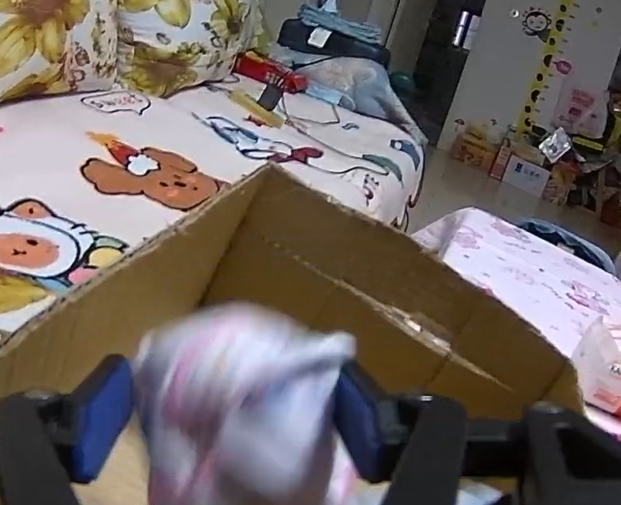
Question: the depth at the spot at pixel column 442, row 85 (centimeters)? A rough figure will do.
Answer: 431cm.

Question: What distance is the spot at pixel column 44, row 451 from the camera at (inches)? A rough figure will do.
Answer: Around 3in.

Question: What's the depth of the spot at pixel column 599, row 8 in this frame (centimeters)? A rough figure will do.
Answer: Roughly 326cm from the viewpoint.

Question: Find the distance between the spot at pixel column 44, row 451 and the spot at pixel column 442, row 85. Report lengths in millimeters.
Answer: 4551mm or so.

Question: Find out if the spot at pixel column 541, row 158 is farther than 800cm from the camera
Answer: No.

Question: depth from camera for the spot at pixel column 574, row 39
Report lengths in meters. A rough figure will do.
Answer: Depth: 3.37m.

